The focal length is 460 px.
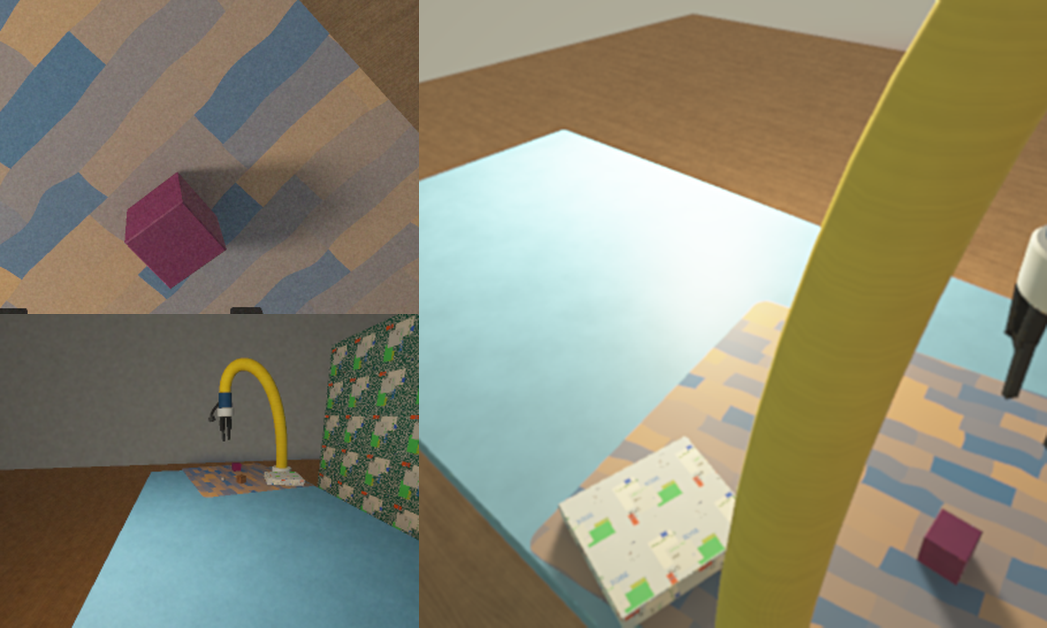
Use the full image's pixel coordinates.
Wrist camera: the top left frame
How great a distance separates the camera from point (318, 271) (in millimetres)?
295

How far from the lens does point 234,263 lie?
28.5 cm

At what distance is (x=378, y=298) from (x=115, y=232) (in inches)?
6.95

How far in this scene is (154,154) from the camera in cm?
25.2

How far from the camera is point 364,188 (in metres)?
0.28

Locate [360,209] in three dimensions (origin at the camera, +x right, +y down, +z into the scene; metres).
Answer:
(0.090, 0.032, 0.283)

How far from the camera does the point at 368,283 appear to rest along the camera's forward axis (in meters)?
0.30

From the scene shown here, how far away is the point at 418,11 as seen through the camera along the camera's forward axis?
3.579ft

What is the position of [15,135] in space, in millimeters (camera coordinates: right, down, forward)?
(-105, -12, 238)

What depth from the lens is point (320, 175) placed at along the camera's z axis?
0.27 metres

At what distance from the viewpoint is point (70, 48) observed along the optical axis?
0.23m
